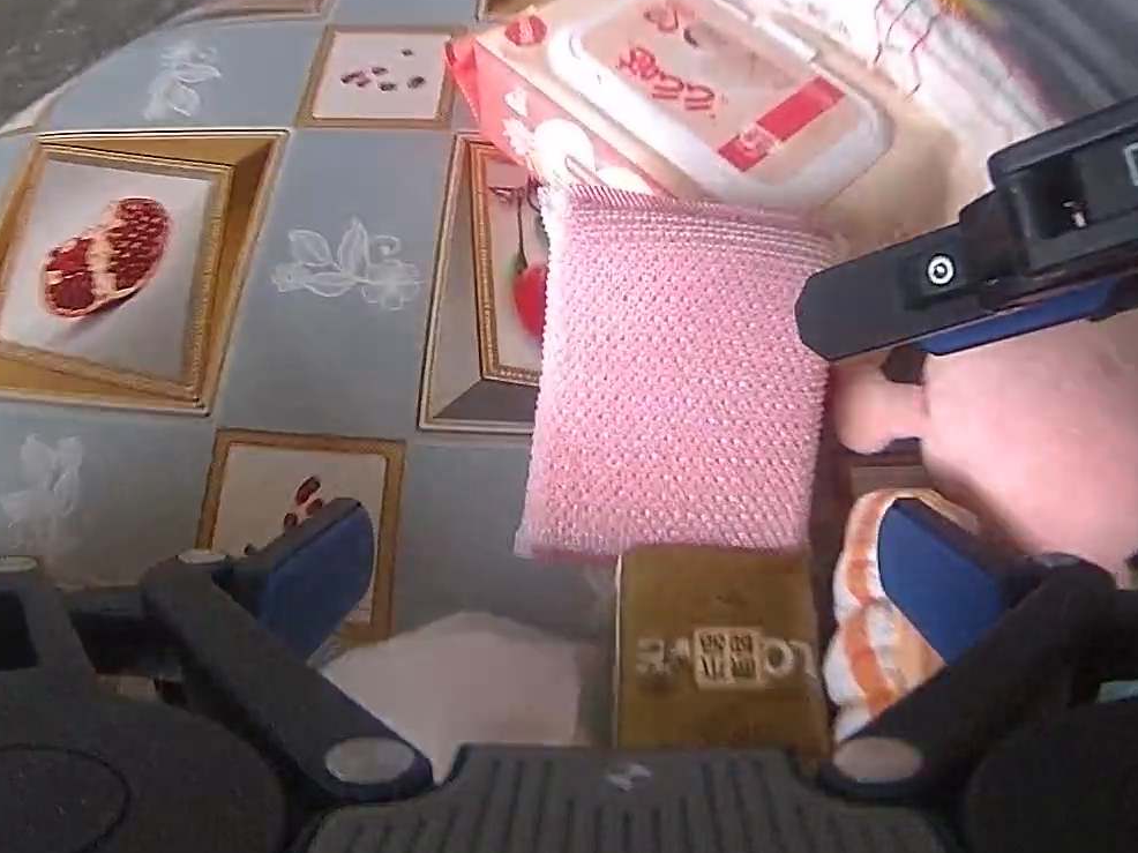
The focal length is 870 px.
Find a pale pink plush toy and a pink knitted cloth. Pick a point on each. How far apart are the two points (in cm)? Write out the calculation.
Pale pink plush toy: at (1050, 429), depth: about 22.2 cm
Pink knitted cloth: at (678, 414), depth: about 24.1 cm
Offset in the image plane: about 10.6 cm
Depth offset = 24.1 - 22.2 = 1.9 cm
Distance = sqrt(offset in the image plane^2 + depth offset^2) = sqrt(10.6^2 + 1.9^2) = 10.8 cm
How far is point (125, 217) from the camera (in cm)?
32.2
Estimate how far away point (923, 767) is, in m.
0.059
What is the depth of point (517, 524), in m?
0.266
